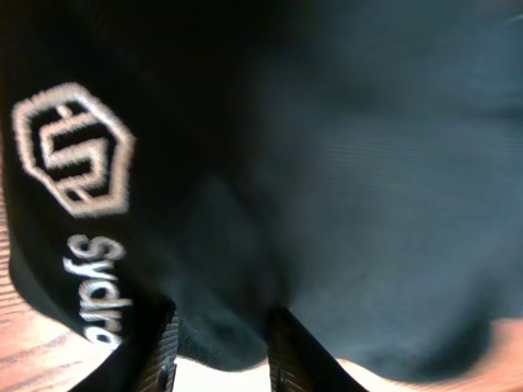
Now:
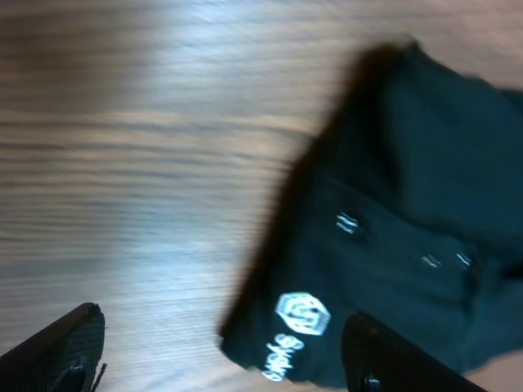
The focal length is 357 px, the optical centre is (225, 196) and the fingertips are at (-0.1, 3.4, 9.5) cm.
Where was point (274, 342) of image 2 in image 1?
[73, 254]
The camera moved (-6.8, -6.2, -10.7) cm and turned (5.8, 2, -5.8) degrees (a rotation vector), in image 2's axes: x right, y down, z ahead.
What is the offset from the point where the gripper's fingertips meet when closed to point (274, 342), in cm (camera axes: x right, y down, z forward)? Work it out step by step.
In image 1: (73, 254)
Lens distortion: small
With the camera's turn undone = (73, 254) rotated by (-5.8, -2, 5.8) degrees = (48, 276)
Disparity in x = 48 - 274 = -226 px
Pixels from centre = 48 - 225 = -177 px
Depth = (focal length * move right - pixels from centre * move ahead) / disparity = (357 * (-6.8) - (-177) * (-10.7)) / (-226) = (-2427.6 - 1893.9) / (-226) = -4321.5 / (-226) = 19.1 cm
Right of the camera = (x - centre x) * depth / focal length = (274 - 225) * 19.1 / 357 = 2.6 cm
Down from the camera = (y - centre y) * depth / focal length = (342 - 196) * 19.1 / 357 = 7.8 cm
Offset = (right, down, depth) - fingertips = (2.6, 7.8, 19.1) - (-0.1, 3.4, 9.5) = (2.7, 4.4, 9.6) cm
Would the fingertips close on that exact spot? no
